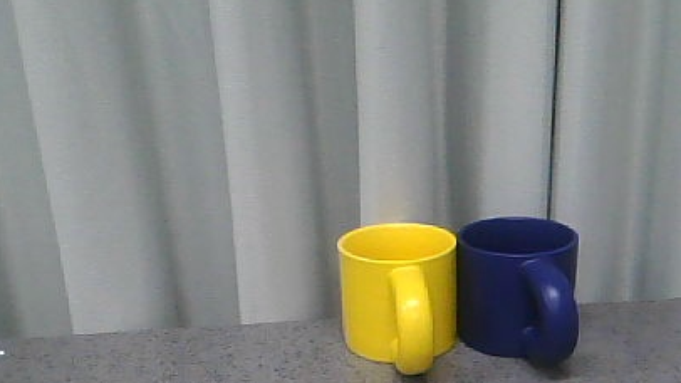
Determine whether the yellow mug is wider than 18 centimeters. Format: JSON
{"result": false}

Need depth of the yellow mug from the camera. Give it in cm. Format: JSON
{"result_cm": 56.9}

